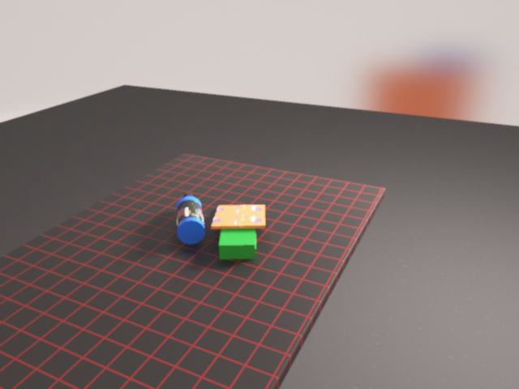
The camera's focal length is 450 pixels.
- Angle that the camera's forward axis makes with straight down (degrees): 64°
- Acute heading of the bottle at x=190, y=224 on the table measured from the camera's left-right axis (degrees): 80°
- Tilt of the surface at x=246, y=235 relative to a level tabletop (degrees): 0°
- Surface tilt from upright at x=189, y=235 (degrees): 0°
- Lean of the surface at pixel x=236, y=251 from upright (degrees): 0°
